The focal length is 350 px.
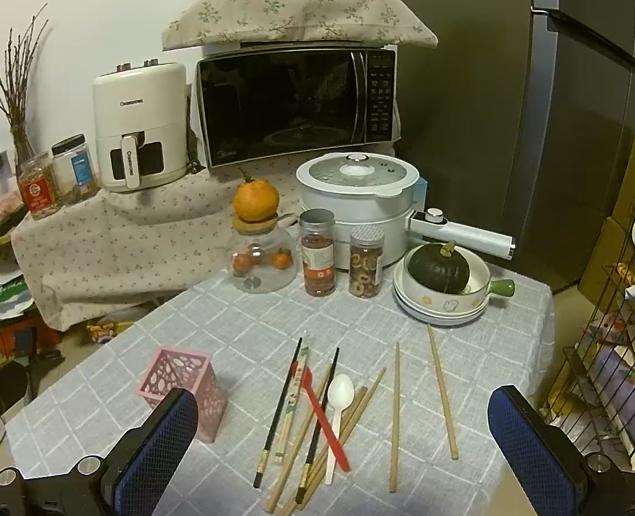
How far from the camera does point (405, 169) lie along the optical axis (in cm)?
65.5

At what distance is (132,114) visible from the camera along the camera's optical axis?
64.3 cm

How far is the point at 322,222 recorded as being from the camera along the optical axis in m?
0.55

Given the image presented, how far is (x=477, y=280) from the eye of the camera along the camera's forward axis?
533 millimetres

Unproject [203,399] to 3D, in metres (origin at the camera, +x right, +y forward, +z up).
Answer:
(-0.136, 0.367, -0.161)

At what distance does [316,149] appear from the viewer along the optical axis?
785mm

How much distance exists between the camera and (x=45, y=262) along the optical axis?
0.69 m

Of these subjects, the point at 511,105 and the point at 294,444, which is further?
the point at 511,105

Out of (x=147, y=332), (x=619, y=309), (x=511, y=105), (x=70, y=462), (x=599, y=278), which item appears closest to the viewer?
(x=70, y=462)

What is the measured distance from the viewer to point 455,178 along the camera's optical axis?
896mm

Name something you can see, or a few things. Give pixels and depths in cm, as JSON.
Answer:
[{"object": "orange", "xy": [255, 200], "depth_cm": 57.6}, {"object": "white plastic spoon", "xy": [340, 410], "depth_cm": 41.7}, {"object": "white electric cooker", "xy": [356, 205], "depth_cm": 58.4}, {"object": "dark green squash", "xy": [441, 288], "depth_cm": 50.9}]

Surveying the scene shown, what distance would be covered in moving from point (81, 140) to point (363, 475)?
2.921 ft

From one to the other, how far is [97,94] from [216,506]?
81.9cm

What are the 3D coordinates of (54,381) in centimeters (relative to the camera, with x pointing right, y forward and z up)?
(-77.8, 75.4, -33.0)

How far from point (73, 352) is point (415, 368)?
97.7cm

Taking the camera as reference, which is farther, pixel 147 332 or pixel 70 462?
pixel 147 332

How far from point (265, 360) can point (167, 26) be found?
60.7 centimetres

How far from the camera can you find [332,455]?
1.191 feet
